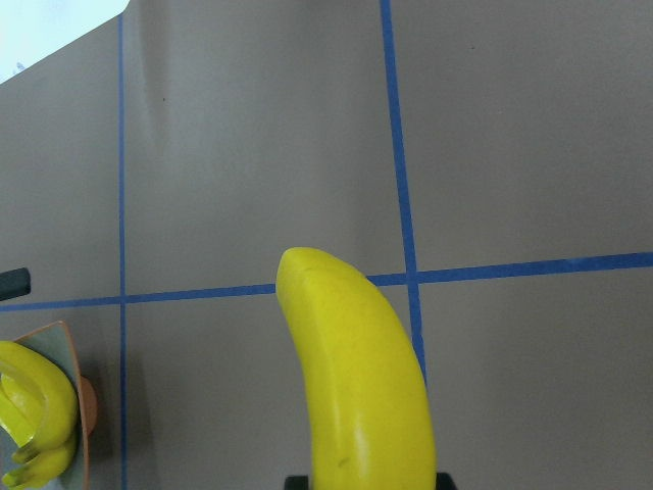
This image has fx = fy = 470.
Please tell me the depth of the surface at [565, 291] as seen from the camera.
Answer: The camera sees the surface at [565, 291] at a depth of 34.2 centimeters.
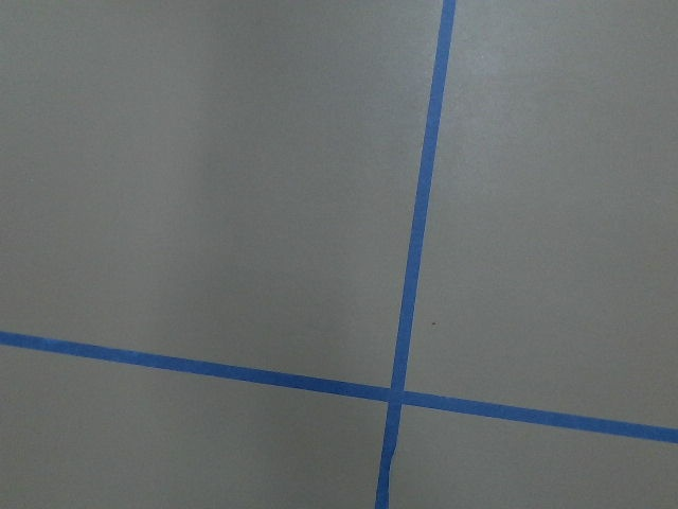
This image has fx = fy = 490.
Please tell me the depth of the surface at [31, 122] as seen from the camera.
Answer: The camera sees the surface at [31, 122] at a depth of 39.2 centimeters.
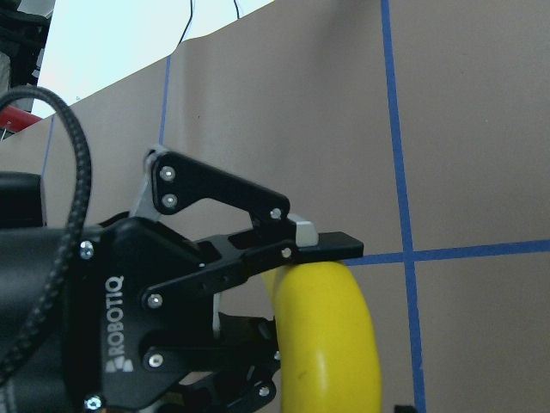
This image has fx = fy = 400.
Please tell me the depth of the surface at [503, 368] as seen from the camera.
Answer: The camera sees the surface at [503, 368] at a depth of 33.1 centimeters.
